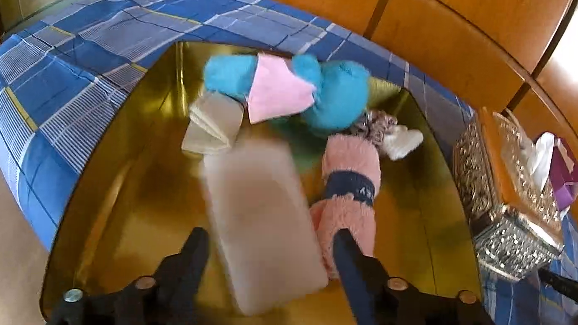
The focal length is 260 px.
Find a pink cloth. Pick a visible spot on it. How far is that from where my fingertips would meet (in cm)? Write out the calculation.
Where the fingertips would meet: pixel (269, 231), depth ~ 13.1 cm
Pink cloth: pixel (278, 92), depth ~ 21.4 cm
Forward = object depth - fingertip depth = 21.4 - 13.1 = 8.3 cm
Right of the fingertips ~ 0.8 cm
Down from the fingertips ~ -9.6 cm
Distance = sqrt(forward**2 + right**2 + down**2) = sqrt(8.3**2 + 0.8**2 + (-9.6)**2) = 12.7 cm
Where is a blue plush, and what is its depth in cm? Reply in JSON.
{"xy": [339, 90], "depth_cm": 21.6}
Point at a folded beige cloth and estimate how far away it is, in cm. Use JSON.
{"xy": [214, 128], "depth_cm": 19.4}
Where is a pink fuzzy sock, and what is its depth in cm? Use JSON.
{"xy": [350, 190], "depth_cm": 17.9}
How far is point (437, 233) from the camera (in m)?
0.190
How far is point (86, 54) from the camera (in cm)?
28.2
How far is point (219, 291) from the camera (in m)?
0.155
